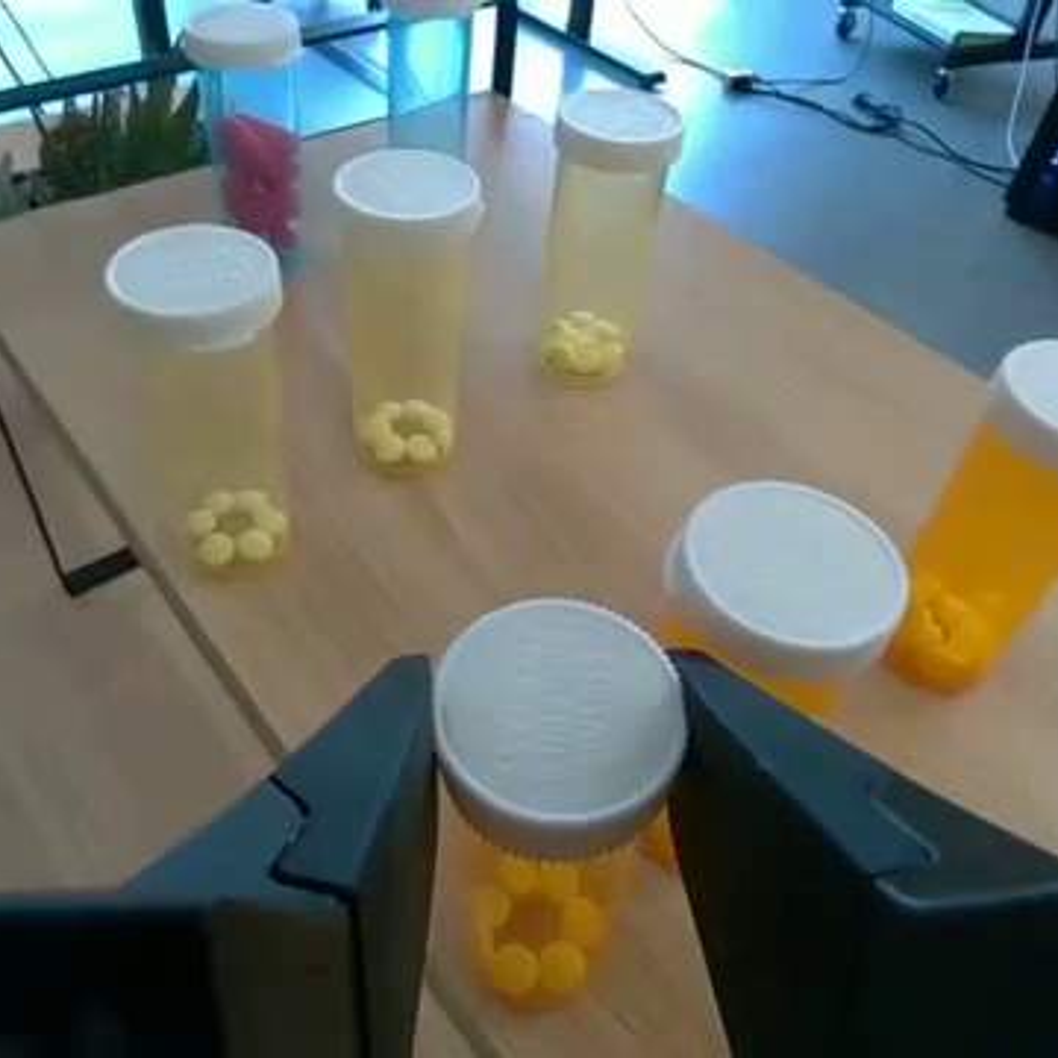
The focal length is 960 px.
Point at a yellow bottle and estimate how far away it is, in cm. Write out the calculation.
Position in the image: (559, 733)
Edge pixels: (456, 805), (656, 805)
Span in pixels = 656 - 456 = 200 px
True span ≈ 1.9 cm
Distance = focal length × true span / span in pixels = 960 × 1.9 / 200 = 9.1 cm
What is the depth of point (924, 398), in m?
0.233
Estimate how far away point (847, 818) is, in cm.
6.7
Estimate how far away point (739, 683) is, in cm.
9.4
